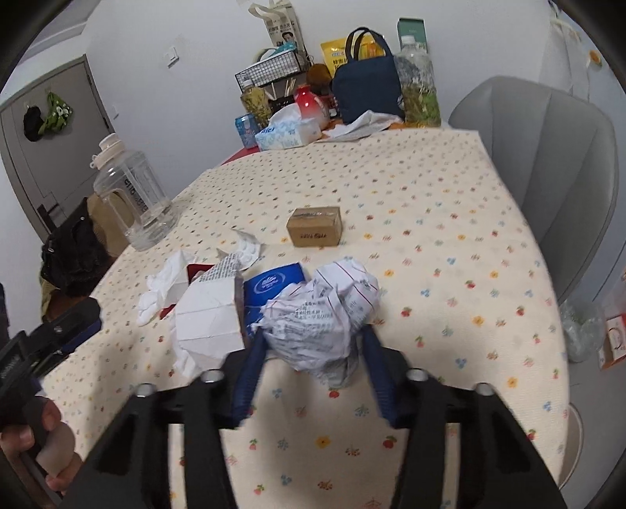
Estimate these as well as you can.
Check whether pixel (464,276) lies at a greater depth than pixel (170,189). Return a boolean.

false

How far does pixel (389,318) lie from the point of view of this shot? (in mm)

158 mm or so.

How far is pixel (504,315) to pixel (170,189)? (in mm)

Looks like 1722 mm.

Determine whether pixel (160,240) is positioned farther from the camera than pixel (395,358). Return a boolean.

true

